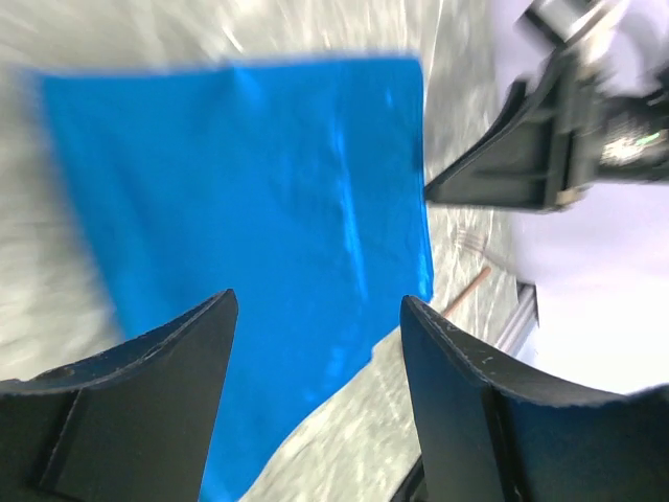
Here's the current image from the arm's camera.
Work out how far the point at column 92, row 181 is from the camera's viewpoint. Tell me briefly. 7.6 inches from the camera.
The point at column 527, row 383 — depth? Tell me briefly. Its depth is about 2.8 inches.
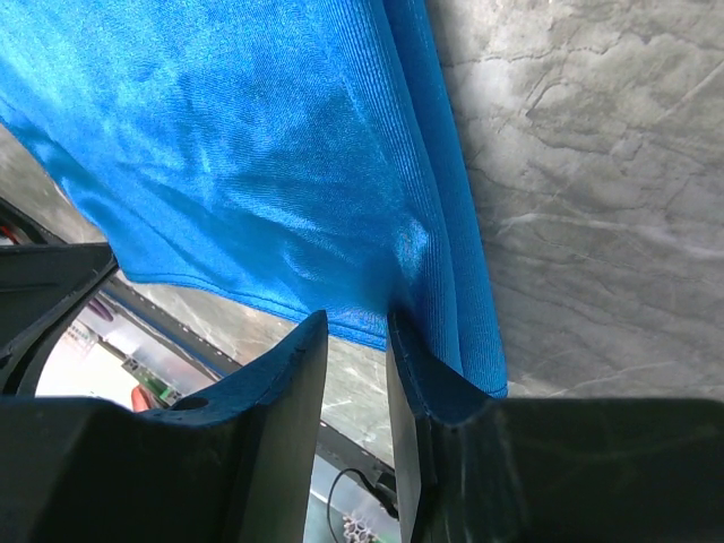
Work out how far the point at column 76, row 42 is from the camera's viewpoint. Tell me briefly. 5.5 inches from the camera.
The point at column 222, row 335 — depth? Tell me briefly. Its depth is about 12.5 inches.
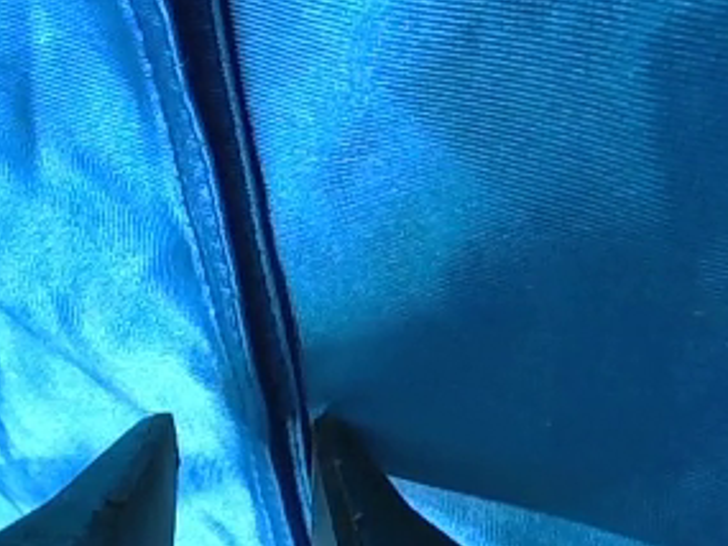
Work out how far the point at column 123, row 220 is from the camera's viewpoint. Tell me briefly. 5.2 inches from the camera.
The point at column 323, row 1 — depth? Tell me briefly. Its depth is about 3.8 inches.
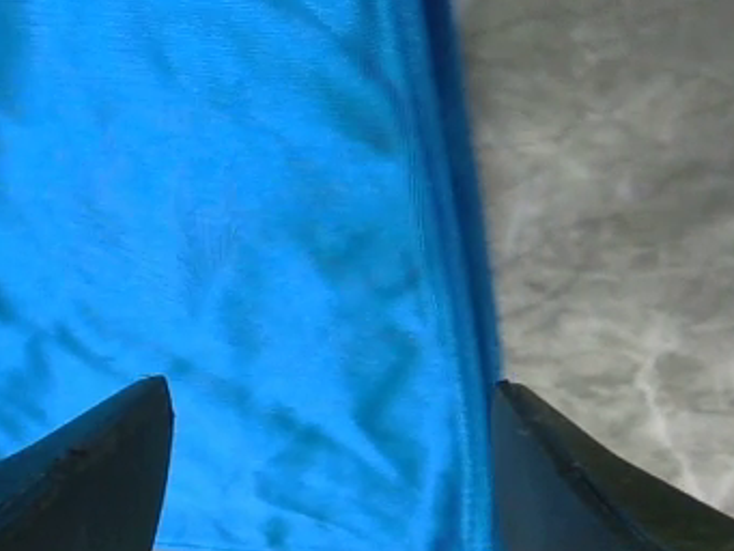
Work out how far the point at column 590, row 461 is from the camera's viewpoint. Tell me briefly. 4.1 inches from the camera.
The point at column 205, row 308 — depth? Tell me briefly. Its depth is about 8.3 inches.
